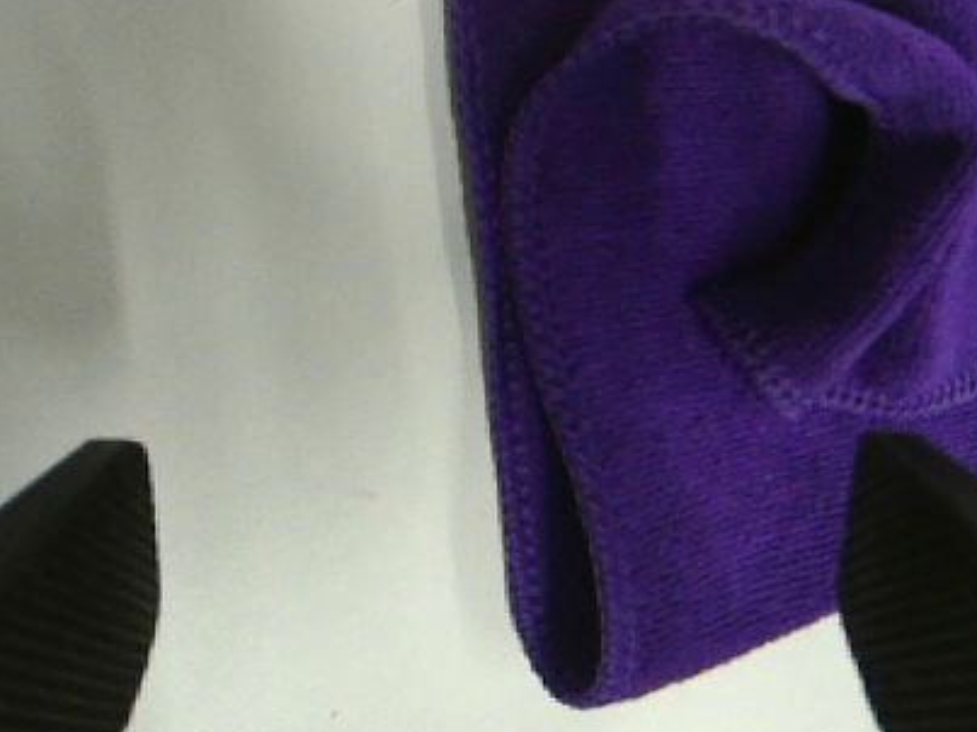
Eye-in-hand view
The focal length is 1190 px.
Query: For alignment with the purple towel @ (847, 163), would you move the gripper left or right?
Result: right
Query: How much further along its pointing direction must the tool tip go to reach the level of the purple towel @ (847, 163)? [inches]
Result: 2.9 in
